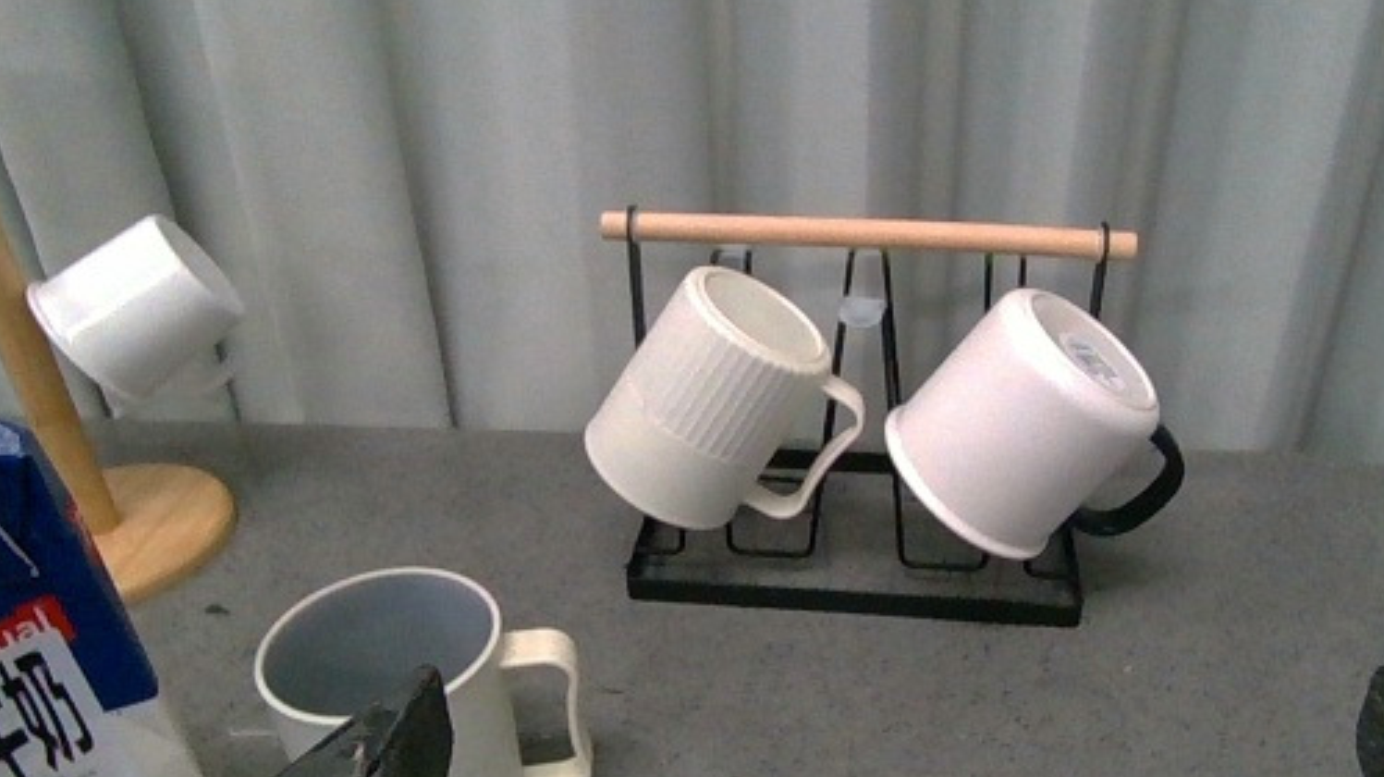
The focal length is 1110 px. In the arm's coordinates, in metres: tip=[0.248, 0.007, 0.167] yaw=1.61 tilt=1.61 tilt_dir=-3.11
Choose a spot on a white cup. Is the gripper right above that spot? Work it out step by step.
White cup: pixel (725, 370)
Going straight down, the gripper lands: below the picture
Error right in the picture ≈ -0.040 m
Error up in the picture ≈ 0.354 m
Picture right, in the arm's axes = (cos(yaw), sin(yaw)) = (cos(1.61), sin(1.61)) = (-0.039, 0.999)
Picture up, in the arm's axes = (-sin(yaw), cos(yaw)) = (-0.999, -0.039)
Move = error right × picture right + error up × picture up = -0.040 × (-0.039, 0.999) + 0.354 × (-0.999, -0.039) = (-0.352, -0.054) m
Goal = tip + move = (0.248, 0.007) + (-0.352, -0.054) = (-0.104, -0.047) m
Distance to move = √((-0.352)² + (-0.054)²) = 0.356 m
Lined up (within 0.02 m)? 0.356 ≥ 0.02, so no
